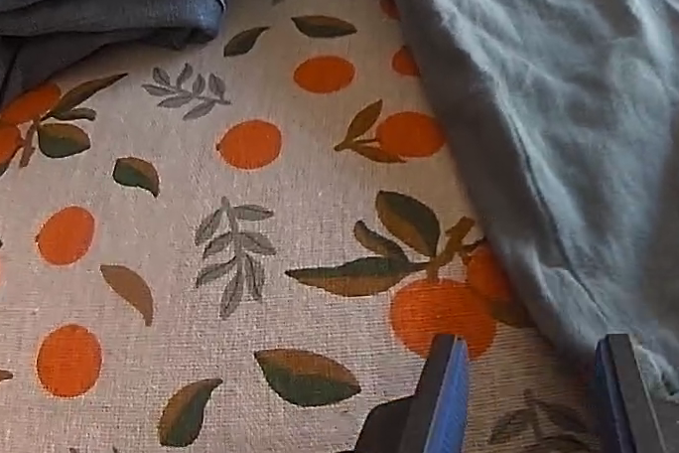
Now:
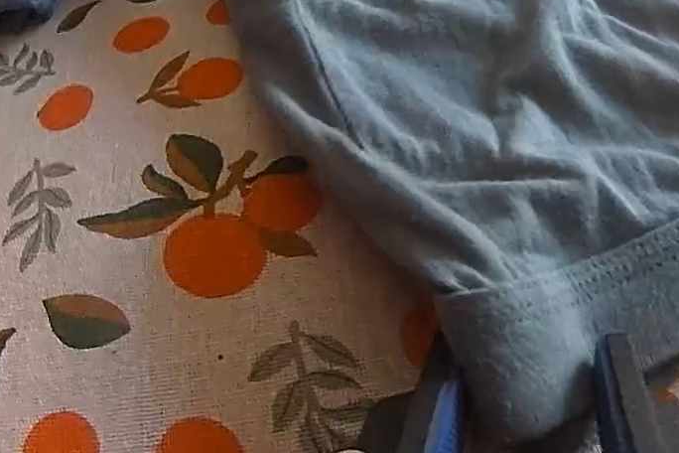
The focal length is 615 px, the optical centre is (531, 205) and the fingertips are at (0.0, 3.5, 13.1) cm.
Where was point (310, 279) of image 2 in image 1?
[539, 350]
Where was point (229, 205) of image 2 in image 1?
[452, 271]
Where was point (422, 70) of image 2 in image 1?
[614, 156]
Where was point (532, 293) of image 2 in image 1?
out of view
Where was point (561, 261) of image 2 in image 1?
out of view
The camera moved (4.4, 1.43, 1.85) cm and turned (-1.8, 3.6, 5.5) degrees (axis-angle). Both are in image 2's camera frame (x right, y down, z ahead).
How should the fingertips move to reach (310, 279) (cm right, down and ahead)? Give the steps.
Match in image 1: (539, 350)
Lens distortion: small
Without the rotation = (539, 350) rotated by (1.8, -3.6, -5.5) degrees = (513, 330)
Parallax in x = 513 − 310 = 203 px
Pixels from centre = 513 − 531 = -18 px
Depth = (focal length × move right − pixels from centre × move ahead) ÷ parallax = (615 × 4.4 − (-18) × 1.85) ÷ 203 = (2706 − (-33.3)) ÷ 203 = 2739.3 ÷ 203 = 13.5 cm
Right of the camera ≈ -5.1 cm
Down from the camera ≈ 1.7 cm
Offset = (right, down, depth) − fingertips = (-5.1, 1.7, 13.5) − (0.0, 3.5, 13.1) = (-5.1, -1.8, 0.4) cm
Between the fingers? no
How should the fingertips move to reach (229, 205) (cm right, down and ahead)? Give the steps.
Match in image 1: (452, 271)
Lens distortion: too large to triangulate
Depth by eye ≈ 13.5 cm
Right of the camera ≈ -7.3 cm
Down from the camera ≈ 0.0 cm
Offset = (right, down, depth) − fingertips = (-7.3, 0.0, 13.5) − (0.0, 3.5, 13.1) = (-7.3, -3.5, 0.4) cm
Between the fingers? no
